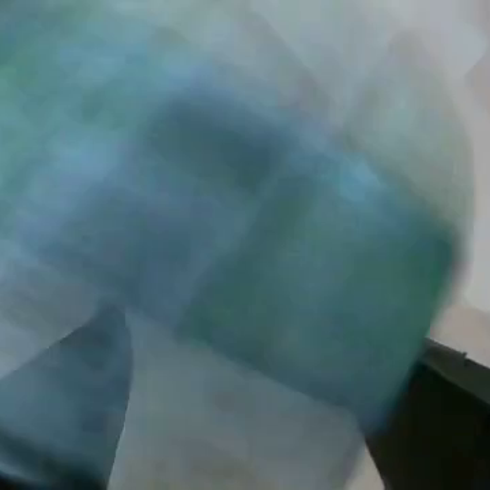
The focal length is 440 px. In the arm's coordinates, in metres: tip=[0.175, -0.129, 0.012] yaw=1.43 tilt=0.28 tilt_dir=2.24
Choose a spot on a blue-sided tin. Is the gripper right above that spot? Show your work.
Blue-sided tin: pixel (165, 204)
Spot straight below the gripper: (212, 291)
Offset right in the picture ≈ -0.014 m
Offset up in the picture ≈ 0.027 m
Picture right, in the arm's axes = (cos(yaw), sin(yaw)) = (cos(1.43), sin(1.43)) = (0.140, 0.990)
Picture up, in the arm's axes = (-sin(yaw), cos(yaw)) = (-0.990, 0.140)
Move = offset right * picture right + offset up * picture up = -0.014 * (0.140, 0.990) + 0.027 * (-0.990, 0.140) = (-0.029, -0.010) m
Goal = tip + move = (0.175, -0.129) + (-0.029, -0.010) = (0.146, -0.139) m
Length of the move = sqrt((-0.029)^2 + (-0.010)^2) = 0.031 m
Lined up (within 0.02 m)? 0.031 >= 0.02, so no
